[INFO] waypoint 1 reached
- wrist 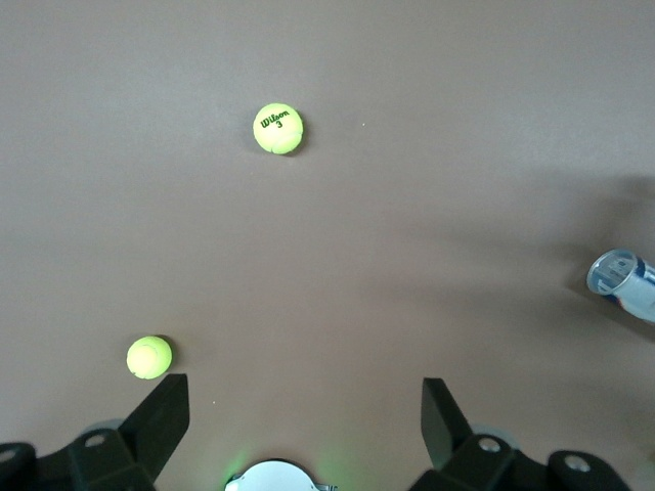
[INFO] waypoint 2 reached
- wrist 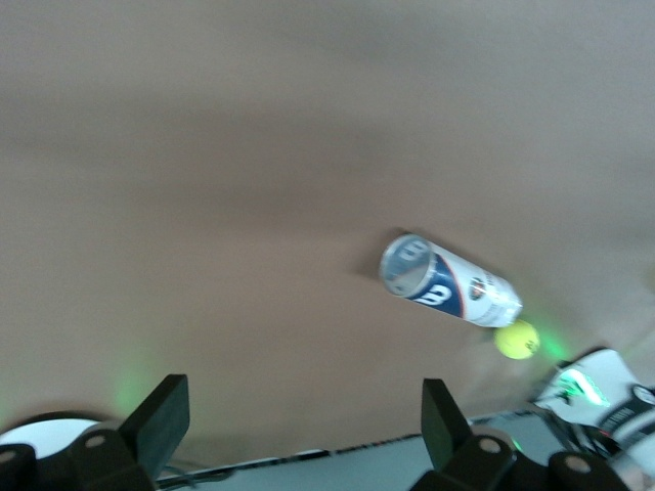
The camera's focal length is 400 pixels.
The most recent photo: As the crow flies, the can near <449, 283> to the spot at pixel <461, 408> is 55.0cm.
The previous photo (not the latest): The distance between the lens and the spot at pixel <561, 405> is 67.4cm.
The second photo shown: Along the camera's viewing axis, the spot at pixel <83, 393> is 49.6cm out.
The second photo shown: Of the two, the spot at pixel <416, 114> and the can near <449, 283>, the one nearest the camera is the spot at pixel <416, 114>.
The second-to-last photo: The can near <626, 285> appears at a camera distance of 56.1cm.
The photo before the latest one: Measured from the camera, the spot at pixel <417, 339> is 65.9cm away.
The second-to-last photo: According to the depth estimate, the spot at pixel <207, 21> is 56.7cm from the camera.
